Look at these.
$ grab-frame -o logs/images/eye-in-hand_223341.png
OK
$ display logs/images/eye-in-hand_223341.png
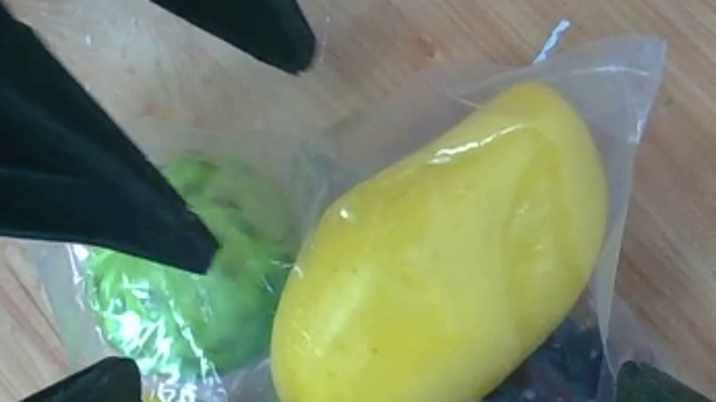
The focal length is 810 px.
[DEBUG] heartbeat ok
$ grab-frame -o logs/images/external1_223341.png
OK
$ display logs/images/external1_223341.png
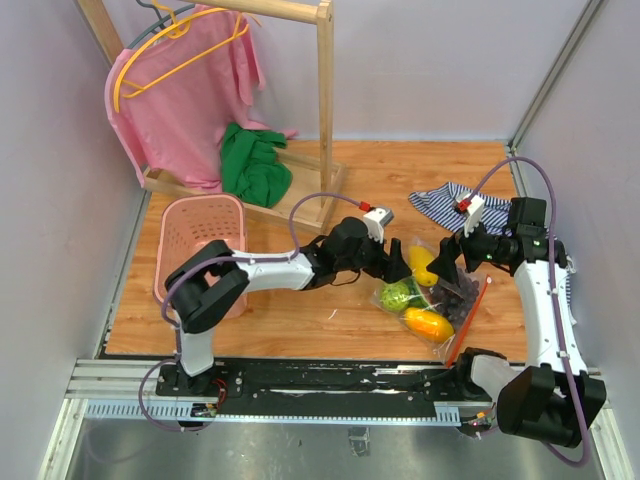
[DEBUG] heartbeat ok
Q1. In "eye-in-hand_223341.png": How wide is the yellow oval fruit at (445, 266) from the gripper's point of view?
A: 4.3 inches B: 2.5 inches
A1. B

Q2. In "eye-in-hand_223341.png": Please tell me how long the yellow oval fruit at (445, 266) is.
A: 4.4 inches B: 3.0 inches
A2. A

